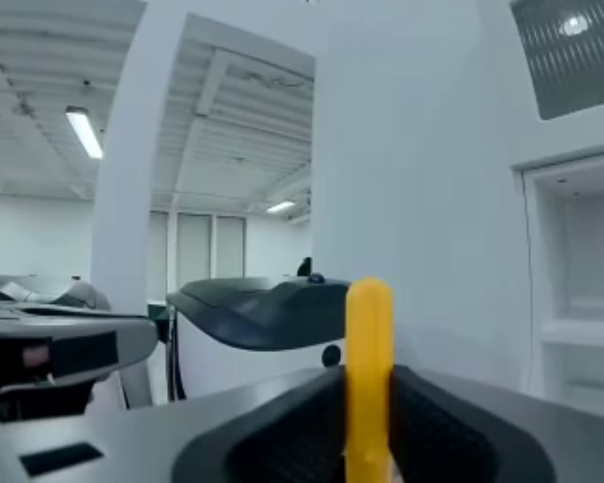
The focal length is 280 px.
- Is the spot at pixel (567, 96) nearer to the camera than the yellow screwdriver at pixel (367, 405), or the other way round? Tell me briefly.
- The yellow screwdriver at pixel (367, 405) is the nearer one.
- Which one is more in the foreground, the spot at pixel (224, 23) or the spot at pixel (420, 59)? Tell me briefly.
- The spot at pixel (420, 59) is in front.
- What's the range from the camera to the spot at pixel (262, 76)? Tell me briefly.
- Its depth is about 2.14 m.
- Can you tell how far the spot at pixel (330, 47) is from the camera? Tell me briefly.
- Roughly 1.46 m.
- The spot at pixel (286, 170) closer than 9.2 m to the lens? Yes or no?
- yes
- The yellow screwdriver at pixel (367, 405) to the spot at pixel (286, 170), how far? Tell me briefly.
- ~4.55 m
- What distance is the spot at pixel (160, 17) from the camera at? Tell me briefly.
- About 1.20 m from the camera.
